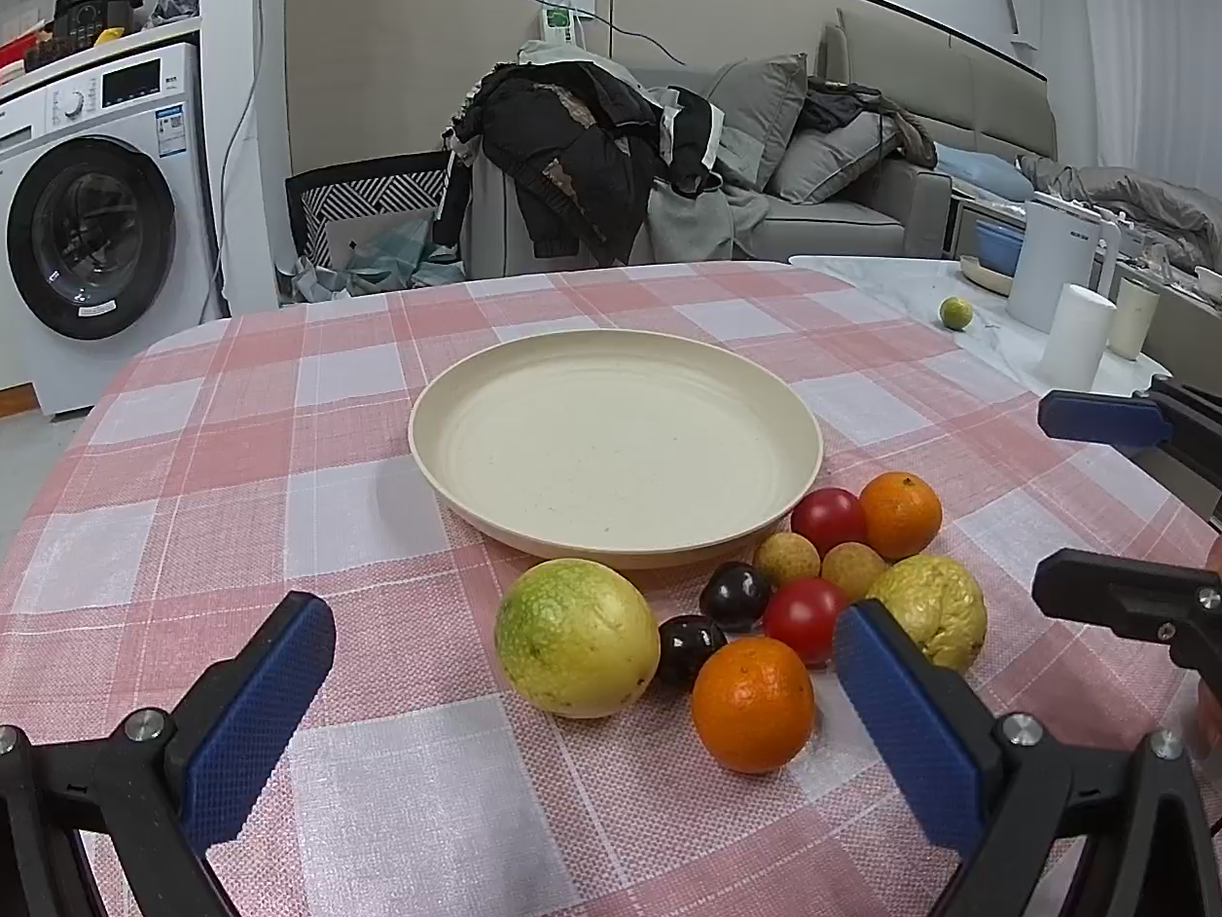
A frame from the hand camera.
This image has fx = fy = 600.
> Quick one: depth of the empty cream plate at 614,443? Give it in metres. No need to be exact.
About 0.30 m.
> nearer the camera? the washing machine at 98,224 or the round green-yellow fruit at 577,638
The round green-yellow fruit.
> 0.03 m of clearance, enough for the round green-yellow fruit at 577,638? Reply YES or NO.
NO.
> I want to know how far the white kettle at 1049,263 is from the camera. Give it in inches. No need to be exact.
About 29 in.
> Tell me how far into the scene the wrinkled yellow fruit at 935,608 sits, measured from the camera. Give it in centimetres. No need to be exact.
About 15 cm.
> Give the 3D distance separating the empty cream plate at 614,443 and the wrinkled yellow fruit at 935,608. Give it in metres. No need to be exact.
About 0.18 m.
